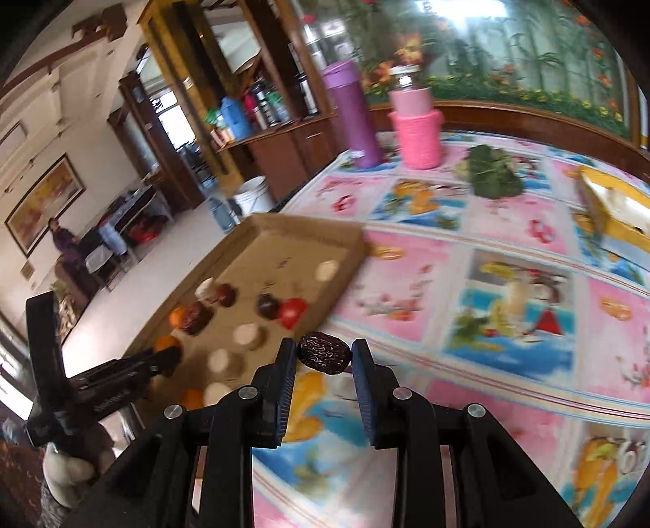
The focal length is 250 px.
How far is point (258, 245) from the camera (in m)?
0.366
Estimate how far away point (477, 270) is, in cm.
21.3
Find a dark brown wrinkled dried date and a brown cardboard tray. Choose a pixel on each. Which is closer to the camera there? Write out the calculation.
Dark brown wrinkled dried date: at (323, 352), depth ≈ 12.3 cm
Brown cardboard tray: at (280, 250), depth ≈ 33.5 cm
Compare the depths: 12.3 < 33.5
Answer: dark brown wrinkled dried date
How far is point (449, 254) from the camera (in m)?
0.238
